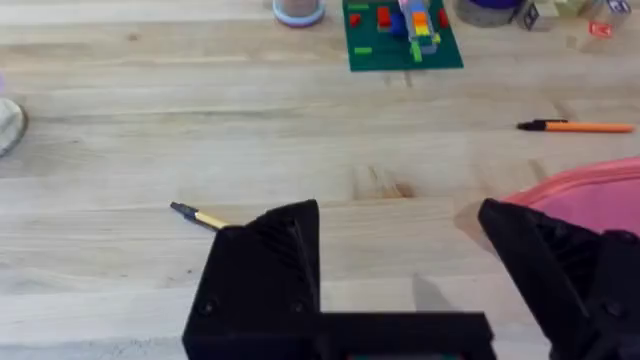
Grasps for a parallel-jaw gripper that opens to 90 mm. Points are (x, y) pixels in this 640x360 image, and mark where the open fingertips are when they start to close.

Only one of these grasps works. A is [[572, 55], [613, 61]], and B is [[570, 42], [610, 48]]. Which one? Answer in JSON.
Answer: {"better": "B", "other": "misses"}

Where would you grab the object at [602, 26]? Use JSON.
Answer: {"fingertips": [[571, 39], [608, 46]]}

